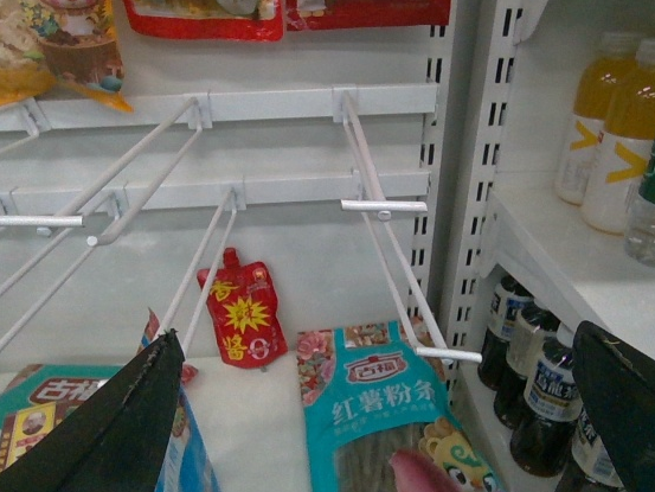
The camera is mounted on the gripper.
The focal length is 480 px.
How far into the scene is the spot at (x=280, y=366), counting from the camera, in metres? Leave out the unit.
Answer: 0.666
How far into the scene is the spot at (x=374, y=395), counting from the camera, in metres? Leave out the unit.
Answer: 0.562
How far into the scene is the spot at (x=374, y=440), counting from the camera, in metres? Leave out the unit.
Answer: 0.511
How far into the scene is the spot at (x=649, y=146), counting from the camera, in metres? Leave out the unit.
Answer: 0.432
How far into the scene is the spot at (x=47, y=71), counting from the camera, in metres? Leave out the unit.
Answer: 0.437
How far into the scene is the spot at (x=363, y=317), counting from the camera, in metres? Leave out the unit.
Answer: 0.682
